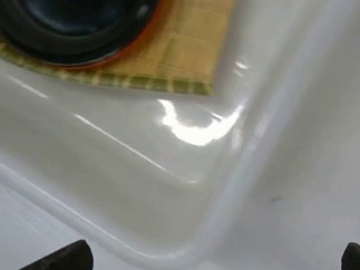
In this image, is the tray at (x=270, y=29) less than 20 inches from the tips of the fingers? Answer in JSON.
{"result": true}

